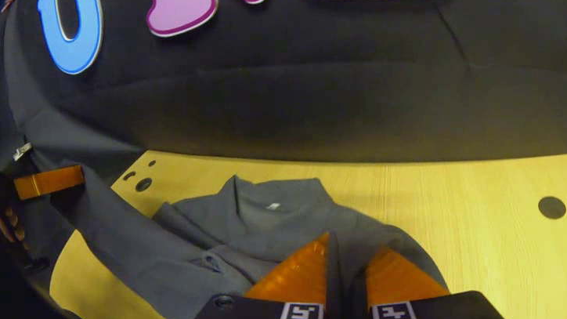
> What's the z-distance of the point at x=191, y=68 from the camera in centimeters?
about 32.3 cm
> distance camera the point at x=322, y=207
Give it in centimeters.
about 38.0 cm
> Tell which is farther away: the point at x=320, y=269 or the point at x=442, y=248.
the point at x=442, y=248
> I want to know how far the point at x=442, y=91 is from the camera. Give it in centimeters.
about 24.4 cm
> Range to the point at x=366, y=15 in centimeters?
about 19.2 cm
